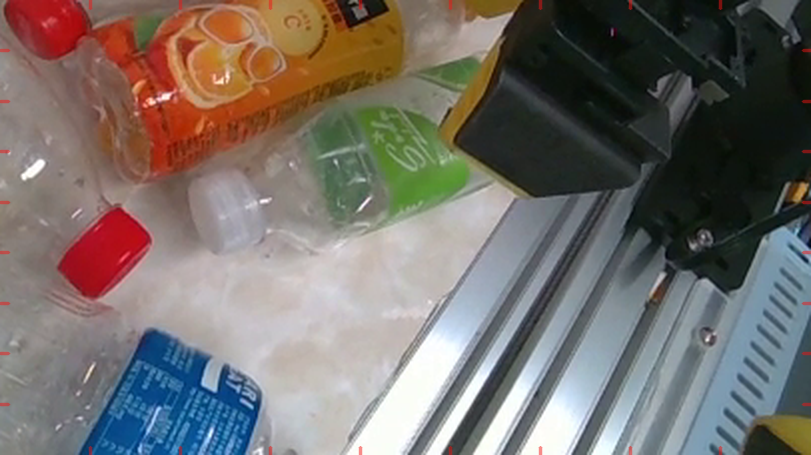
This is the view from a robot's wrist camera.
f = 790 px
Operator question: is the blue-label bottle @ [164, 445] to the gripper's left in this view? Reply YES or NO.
YES.
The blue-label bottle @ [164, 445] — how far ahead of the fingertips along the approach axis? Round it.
Approximately 11 cm.
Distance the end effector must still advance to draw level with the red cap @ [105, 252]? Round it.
Approximately 16 cm.
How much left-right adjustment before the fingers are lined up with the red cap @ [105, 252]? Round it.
Left: 8 cm.
